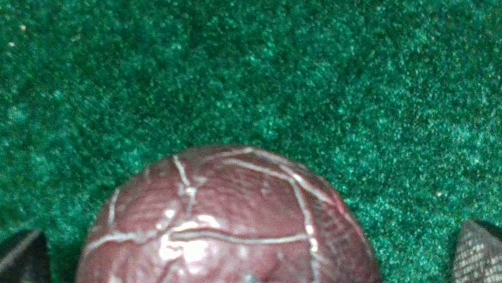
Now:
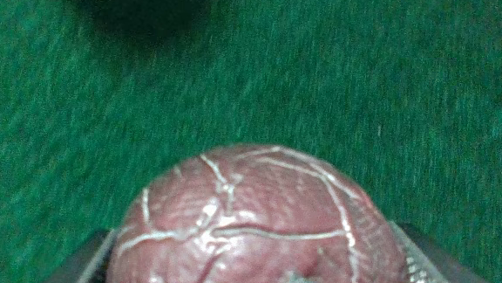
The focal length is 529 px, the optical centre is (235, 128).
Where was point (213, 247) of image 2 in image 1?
moved
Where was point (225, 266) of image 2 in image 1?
moved
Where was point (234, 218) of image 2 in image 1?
moved
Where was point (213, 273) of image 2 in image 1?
moved
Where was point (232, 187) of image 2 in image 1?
moved
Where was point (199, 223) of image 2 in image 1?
moved
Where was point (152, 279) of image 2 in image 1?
moved
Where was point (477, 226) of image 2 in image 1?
out of view
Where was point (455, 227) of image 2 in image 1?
out of view
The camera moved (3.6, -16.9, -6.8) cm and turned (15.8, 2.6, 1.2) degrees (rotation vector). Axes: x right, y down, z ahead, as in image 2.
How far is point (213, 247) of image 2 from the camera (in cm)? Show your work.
Same point in image 1: it moved, so can't triangulate
Depth by eye ≈ 8.2 cm
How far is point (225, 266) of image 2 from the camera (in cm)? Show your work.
Same point in image 1: it moved, so can't triangulate
Depth by eye ≈ 8.0 cm
